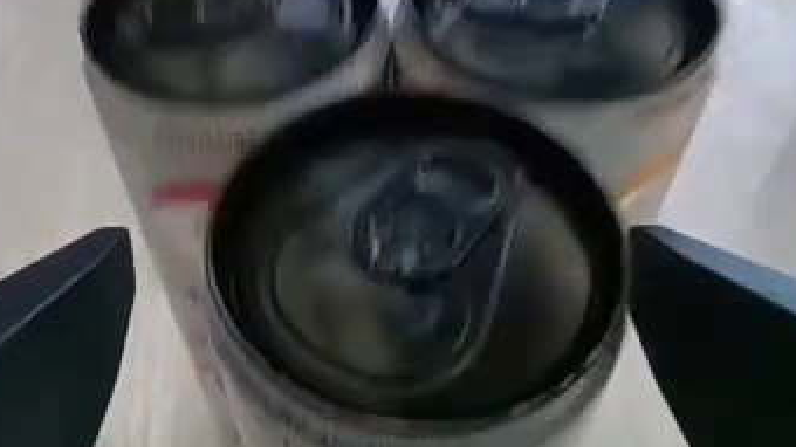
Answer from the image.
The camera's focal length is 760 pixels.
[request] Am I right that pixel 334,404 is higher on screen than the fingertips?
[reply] No.
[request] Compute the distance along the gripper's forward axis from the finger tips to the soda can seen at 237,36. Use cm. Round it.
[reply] I'd say 3 centimetres.
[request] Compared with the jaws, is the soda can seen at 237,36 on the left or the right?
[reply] Left, that's it.
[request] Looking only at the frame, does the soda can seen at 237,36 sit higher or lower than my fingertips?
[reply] In the frame, the soda can seen at 237,36 appears higher than the fingertips.
